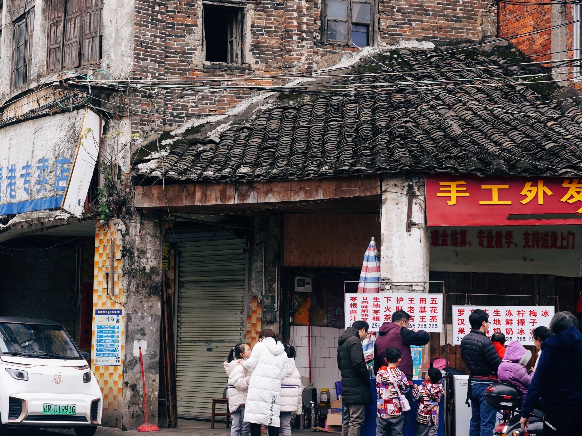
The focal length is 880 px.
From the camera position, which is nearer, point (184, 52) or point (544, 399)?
point (544, 399)

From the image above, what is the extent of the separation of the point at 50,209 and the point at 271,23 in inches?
205

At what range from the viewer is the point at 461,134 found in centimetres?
1364

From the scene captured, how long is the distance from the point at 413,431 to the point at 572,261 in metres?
5.32

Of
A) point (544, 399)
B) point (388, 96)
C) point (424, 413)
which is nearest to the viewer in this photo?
point (544, 399)

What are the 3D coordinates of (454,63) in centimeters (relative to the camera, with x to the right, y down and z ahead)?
(299, -285, 1628)

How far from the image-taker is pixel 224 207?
14.4 m

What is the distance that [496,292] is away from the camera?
15408 millimetres

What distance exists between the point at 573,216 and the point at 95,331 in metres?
8.07

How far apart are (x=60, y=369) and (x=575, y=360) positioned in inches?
310

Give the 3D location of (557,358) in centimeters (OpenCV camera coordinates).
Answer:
(222, 117, 735)

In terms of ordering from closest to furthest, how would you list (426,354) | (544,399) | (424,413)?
(544,399)
(424,413)
(426,354)

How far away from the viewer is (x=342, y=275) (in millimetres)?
15876

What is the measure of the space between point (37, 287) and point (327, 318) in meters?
8.23

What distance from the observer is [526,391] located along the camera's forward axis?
374 inches

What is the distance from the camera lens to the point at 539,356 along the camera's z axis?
298 inches

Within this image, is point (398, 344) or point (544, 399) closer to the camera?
point (544, 399)

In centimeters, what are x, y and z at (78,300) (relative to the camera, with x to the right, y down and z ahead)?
(-496, 192, 2060)

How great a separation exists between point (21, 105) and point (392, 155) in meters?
8.21

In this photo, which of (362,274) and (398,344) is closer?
(398,344)

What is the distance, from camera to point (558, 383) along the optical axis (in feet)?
24.1

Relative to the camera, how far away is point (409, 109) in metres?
14.9

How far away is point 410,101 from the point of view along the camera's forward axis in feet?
50.0
